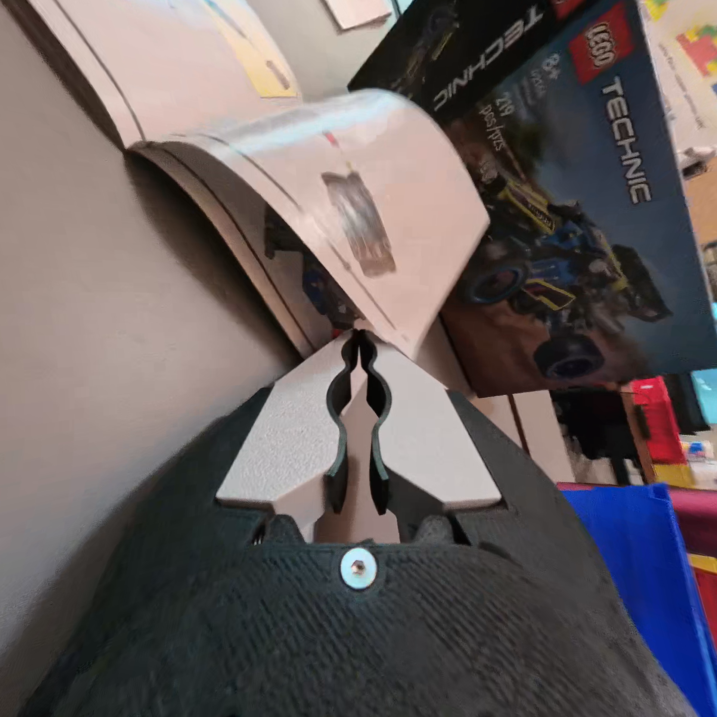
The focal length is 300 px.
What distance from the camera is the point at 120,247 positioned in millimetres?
96

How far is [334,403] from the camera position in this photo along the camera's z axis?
10.2 cm

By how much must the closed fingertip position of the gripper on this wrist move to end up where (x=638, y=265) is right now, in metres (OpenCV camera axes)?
(0.152, -0.036, 0.011)

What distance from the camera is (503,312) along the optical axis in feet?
0.70

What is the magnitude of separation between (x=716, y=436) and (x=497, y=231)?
733.7cm

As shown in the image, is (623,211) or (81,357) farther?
(623,211)

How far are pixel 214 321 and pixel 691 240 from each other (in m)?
0.23

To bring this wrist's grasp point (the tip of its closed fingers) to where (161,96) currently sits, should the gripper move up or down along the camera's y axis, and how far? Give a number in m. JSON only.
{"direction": "up", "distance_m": 0.081}

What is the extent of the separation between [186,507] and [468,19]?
0.25 m

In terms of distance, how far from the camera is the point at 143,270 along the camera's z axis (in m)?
0.10

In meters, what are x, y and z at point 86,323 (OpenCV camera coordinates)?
(-0.078, -0.010, 0.086)

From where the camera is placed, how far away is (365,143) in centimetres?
12.2

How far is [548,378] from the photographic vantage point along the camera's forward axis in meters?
0.22

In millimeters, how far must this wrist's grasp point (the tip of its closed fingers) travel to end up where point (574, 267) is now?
137

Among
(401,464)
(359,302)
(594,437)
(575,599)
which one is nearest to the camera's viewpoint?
(575,599)

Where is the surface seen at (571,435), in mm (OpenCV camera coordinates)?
(1346, 487, 1901)

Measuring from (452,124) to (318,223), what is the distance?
0.14 metres

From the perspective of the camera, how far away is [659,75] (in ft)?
0.70

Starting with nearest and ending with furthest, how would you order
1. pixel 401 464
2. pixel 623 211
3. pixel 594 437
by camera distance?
pixel 401 464 < pixel 623 211 < pixel 594 437

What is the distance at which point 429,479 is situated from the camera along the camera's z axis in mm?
68

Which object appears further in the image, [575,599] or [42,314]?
[42,314]

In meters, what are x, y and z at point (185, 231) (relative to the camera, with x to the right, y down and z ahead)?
(-0.064, -0.047, 0.112)

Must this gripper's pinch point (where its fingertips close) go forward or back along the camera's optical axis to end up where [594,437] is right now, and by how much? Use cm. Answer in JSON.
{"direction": "forward", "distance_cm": 143.8}

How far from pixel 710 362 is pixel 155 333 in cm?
26.8

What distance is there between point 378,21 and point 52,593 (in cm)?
44.1

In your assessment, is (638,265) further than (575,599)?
Yes

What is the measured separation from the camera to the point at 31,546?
70mm
